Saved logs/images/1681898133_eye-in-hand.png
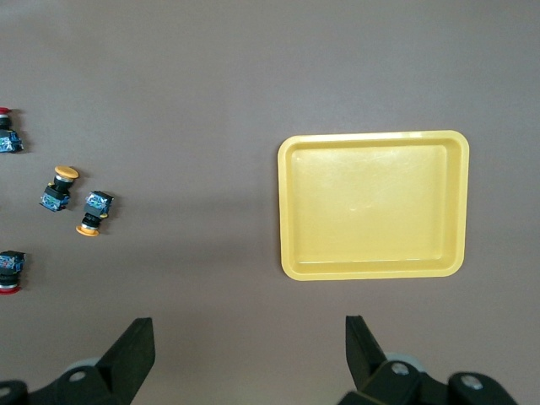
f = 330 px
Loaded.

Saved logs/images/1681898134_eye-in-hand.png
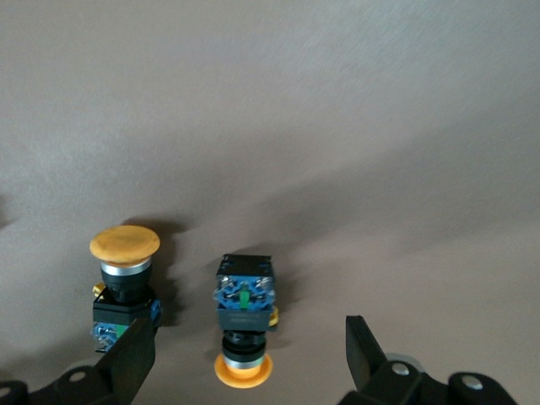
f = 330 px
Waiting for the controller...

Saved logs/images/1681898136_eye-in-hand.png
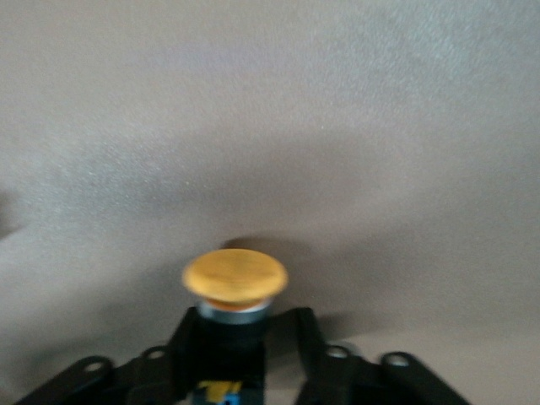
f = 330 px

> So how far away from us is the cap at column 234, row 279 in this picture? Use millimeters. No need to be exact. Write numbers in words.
One hundred twenty-five millimetres.
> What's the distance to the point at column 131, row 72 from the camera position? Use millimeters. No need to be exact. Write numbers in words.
One hundred thirty-three millimetres.
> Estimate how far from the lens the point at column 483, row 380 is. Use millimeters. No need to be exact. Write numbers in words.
One hundred fifty-four millimetres.
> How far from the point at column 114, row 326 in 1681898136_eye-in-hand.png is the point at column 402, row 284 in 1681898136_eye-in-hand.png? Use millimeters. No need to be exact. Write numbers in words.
One hundred forty-three millimetres.
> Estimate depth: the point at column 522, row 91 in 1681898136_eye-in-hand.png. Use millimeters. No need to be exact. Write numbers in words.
One hundred twenty-one millimetres.
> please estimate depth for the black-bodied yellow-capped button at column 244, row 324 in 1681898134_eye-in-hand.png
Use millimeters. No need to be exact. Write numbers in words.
Two hundred one millimetres.
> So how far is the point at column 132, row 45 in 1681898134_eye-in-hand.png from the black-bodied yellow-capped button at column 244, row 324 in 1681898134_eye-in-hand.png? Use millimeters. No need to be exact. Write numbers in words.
One hundred seventy-five millimetres.
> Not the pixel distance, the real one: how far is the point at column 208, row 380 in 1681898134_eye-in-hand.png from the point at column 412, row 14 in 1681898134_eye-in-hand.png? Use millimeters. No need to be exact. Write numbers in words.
Two hundred eighty-two millimetres.
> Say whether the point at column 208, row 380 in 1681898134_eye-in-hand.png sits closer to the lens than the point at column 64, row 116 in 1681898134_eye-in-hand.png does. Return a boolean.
False
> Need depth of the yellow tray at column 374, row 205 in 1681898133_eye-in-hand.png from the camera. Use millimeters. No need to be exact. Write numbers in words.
Six hundred six millimetres.
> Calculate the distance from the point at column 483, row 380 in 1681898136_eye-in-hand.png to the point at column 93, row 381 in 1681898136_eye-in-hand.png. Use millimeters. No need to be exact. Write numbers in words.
One hundred sixty-eight millimetres.
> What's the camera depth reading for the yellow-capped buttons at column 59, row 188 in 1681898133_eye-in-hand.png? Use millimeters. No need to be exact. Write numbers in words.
Five hundred ninety-three millimetres.
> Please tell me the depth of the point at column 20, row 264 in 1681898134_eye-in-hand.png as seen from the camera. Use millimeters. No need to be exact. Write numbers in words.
Two hundred twenty-three millimetres.
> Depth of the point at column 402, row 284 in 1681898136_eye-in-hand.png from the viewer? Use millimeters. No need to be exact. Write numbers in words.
One hundred forty-six millimetres.
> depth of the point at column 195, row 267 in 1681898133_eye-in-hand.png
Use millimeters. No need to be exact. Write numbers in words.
Six hundred thirty-five millimetres.
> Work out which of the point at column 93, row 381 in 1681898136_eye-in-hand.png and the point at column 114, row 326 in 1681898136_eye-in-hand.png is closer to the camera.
The point at column 93, row 381 in 1681898136_eye-in-hand.png.
